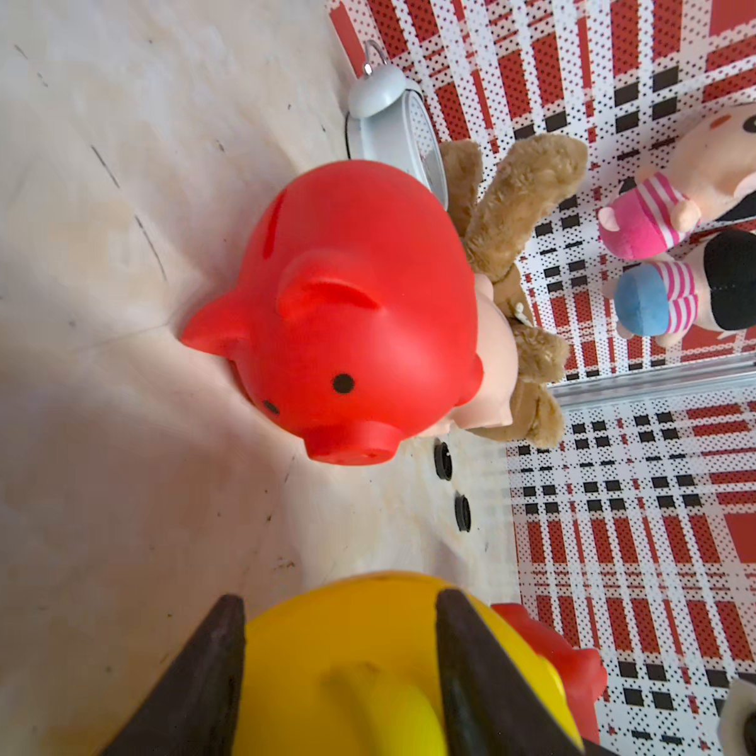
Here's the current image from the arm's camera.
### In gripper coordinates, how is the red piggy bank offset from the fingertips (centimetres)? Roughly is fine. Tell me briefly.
Should be 0 cm right, 4 cm up and 7 cm forward.

